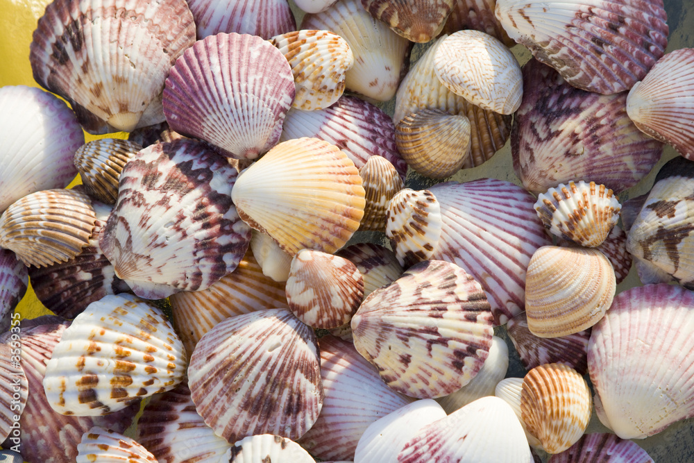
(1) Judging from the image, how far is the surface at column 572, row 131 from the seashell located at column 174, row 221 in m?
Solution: 0.103
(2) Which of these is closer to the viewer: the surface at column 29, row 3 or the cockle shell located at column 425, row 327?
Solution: cockle shell located at column 425, row 327
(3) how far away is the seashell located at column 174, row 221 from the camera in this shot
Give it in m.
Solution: 0.194
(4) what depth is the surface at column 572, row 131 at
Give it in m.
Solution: 0.197
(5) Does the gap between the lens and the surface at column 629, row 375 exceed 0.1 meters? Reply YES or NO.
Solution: YES
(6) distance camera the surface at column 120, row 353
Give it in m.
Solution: 0.191
